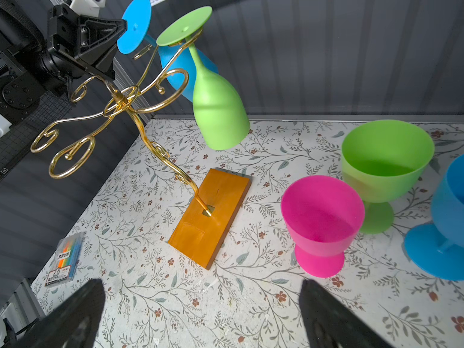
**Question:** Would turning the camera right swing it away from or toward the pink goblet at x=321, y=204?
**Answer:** toward

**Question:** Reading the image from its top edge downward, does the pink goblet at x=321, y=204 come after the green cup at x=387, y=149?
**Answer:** yes

